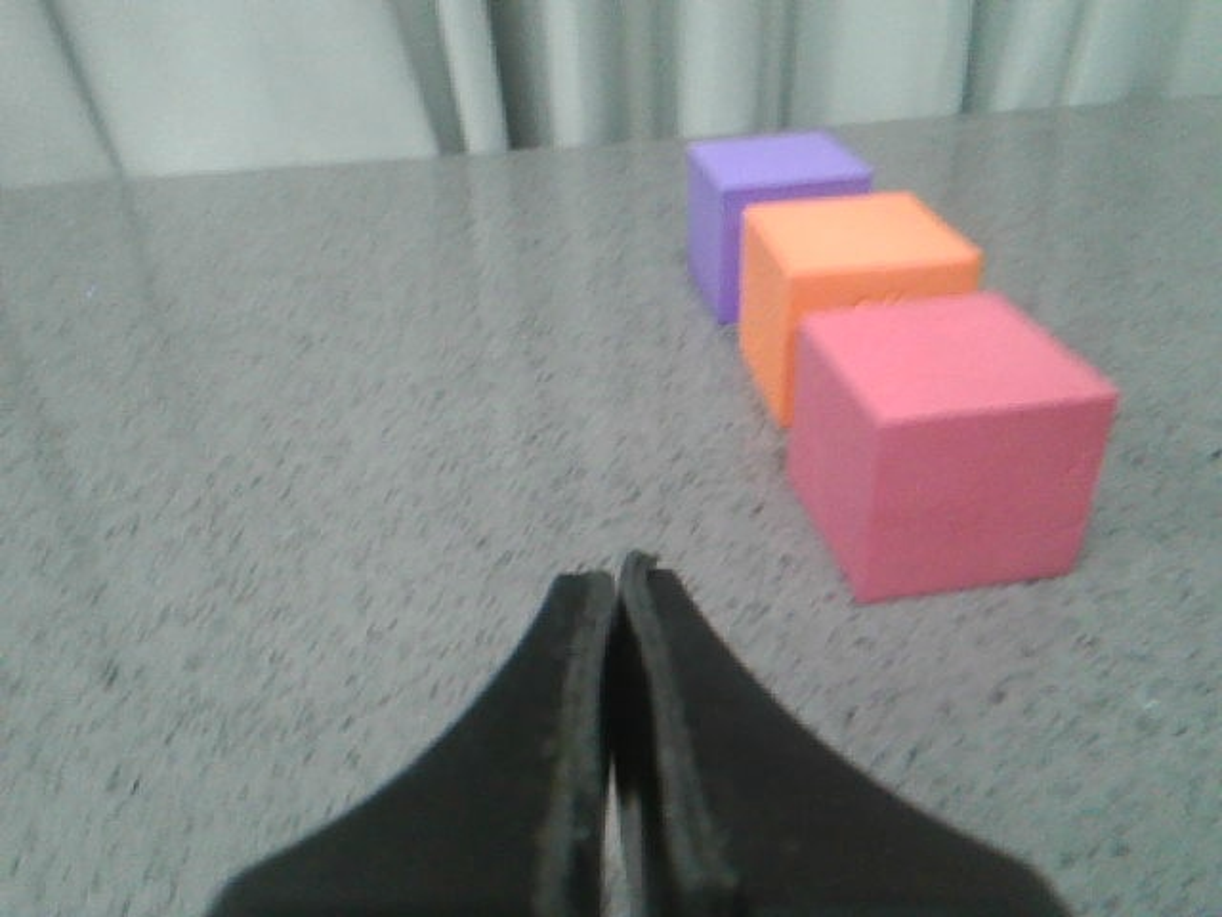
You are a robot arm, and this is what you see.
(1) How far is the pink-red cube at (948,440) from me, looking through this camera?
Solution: 221 mm
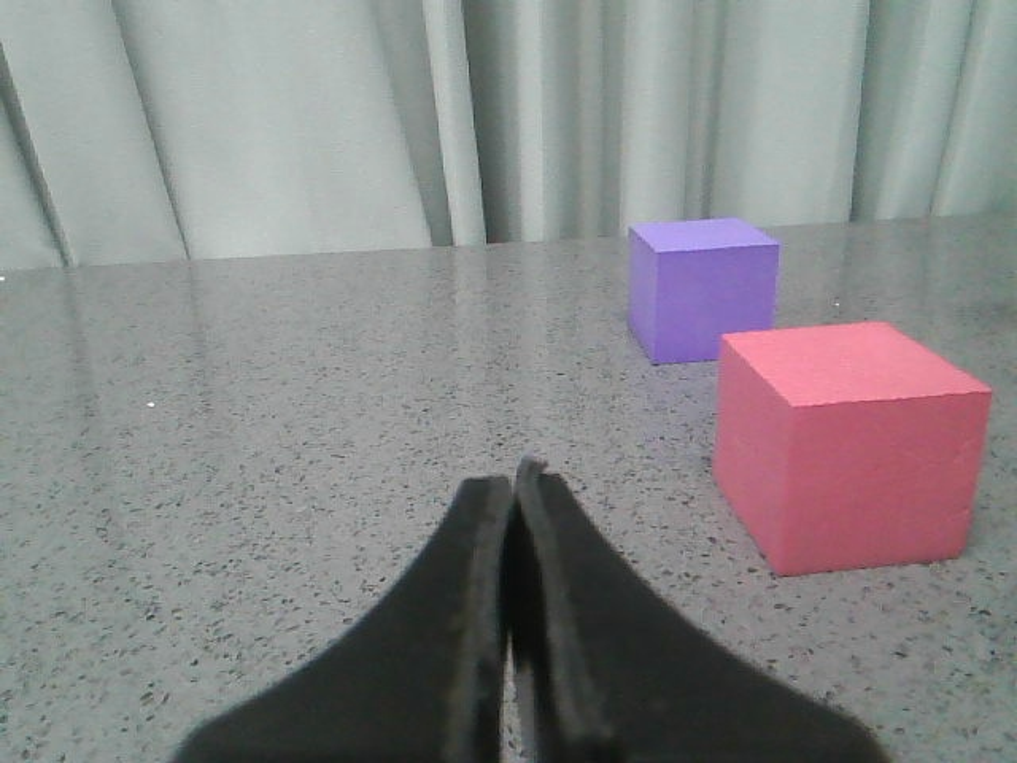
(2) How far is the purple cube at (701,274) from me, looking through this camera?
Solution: 380 mm
